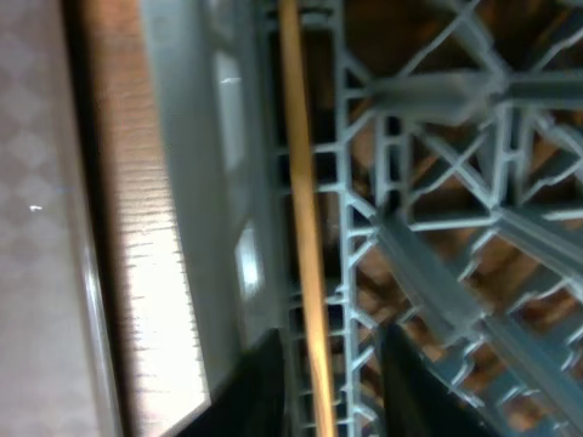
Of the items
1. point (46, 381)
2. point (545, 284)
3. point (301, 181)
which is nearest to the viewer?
point (301, 181)

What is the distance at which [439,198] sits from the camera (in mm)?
165

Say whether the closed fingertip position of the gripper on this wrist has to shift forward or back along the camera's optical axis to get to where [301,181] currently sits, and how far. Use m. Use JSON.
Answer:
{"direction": "forward", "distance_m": 0.052}

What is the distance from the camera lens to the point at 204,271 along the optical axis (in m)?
0.077

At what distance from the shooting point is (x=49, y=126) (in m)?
0.163

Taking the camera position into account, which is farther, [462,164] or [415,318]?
[415,318]

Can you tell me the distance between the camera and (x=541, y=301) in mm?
190

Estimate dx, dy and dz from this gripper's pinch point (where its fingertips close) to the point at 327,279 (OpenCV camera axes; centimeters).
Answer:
(0.8, -0.7, 7.9)

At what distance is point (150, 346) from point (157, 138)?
99mm

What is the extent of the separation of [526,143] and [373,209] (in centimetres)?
6.8

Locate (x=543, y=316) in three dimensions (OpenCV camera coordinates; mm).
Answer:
(130, 51, 193)

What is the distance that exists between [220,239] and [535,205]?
5.75 inches

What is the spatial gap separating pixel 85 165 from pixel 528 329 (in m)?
0.224

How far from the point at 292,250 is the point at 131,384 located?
0.366 feet

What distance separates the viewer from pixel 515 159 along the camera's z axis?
153 millimetres

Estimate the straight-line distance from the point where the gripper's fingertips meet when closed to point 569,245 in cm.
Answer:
8.9

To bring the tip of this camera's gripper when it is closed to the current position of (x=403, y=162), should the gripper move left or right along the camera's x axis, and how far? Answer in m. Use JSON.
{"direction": "right", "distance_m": 0.037}

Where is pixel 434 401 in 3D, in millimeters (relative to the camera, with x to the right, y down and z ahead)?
(22, 28, 59)

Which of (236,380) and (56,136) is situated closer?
(236,380)

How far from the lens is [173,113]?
0.068 m

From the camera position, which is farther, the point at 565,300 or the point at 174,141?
the point at 565,300

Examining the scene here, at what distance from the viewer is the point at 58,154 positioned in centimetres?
16.6

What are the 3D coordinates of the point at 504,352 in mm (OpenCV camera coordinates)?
(92, 58, 162)

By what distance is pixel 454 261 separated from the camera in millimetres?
167

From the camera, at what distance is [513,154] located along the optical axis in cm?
15.2

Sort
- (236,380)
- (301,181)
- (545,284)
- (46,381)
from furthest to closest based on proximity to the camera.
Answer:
1. (46,381)
2. (545,284)
3. (301,181)
4. (236,380)

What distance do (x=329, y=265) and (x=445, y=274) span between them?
0.230 ft
